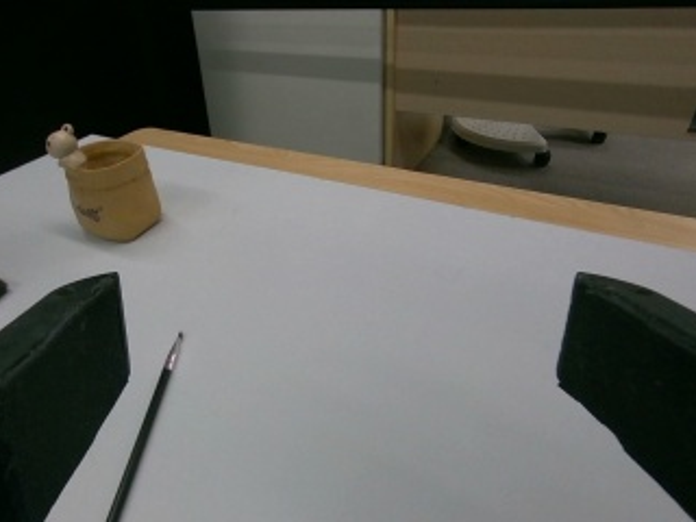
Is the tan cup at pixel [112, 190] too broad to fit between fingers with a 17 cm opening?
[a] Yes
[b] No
[b]
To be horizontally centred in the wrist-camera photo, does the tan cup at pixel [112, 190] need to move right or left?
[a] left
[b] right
[b]
